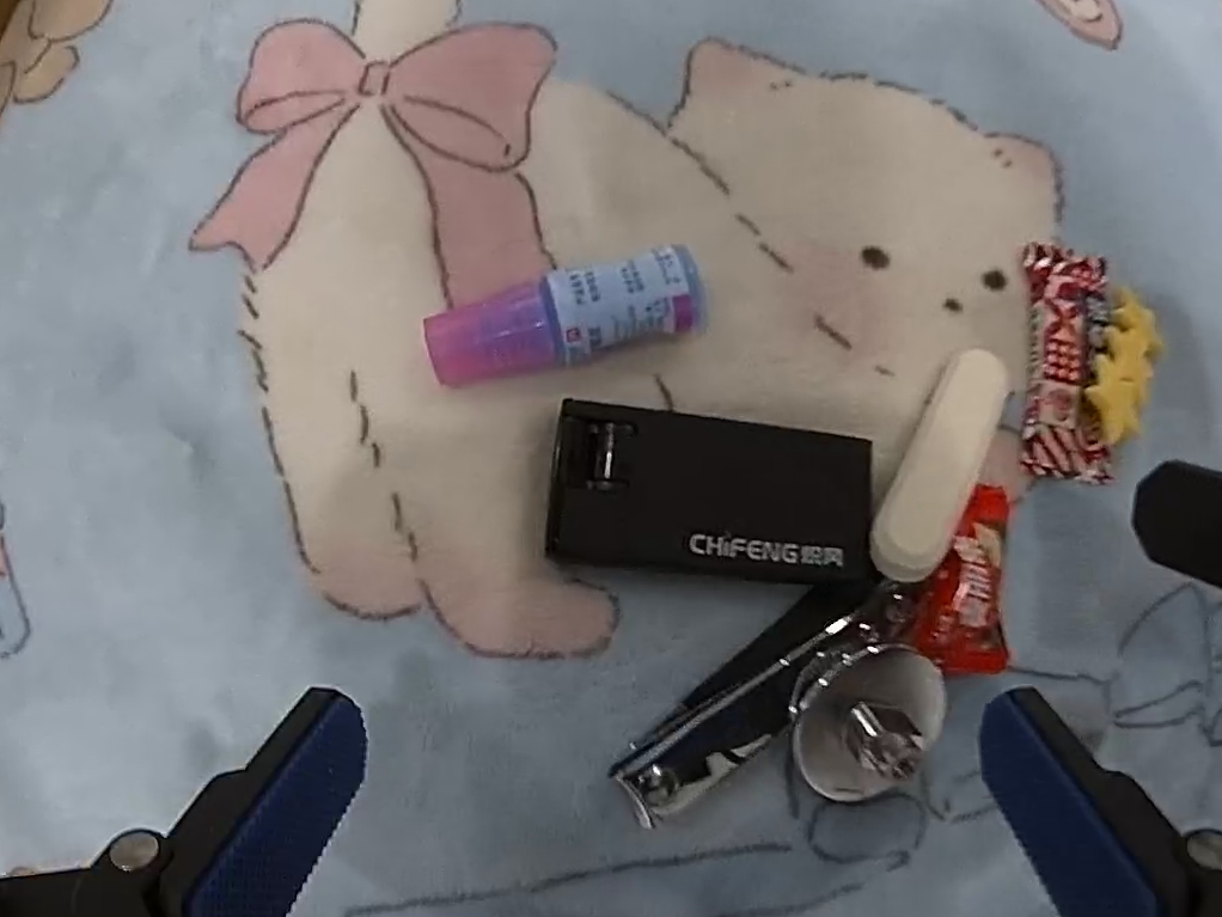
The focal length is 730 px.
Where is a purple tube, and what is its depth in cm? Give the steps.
Location: (580, 312)
Endpoints: (428, 351), (700, 283)
Span in pixels = √((700 - 428)² + (351 - 283)²) = 280 px
Actual span ≈ 5.6 cm
Distance = focal length × actual span / span in pixels = 730 × 5.6 / 280 = 14.6 cm
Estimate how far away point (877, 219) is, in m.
0.174
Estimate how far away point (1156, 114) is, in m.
0.207
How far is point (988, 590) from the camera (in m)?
0.152
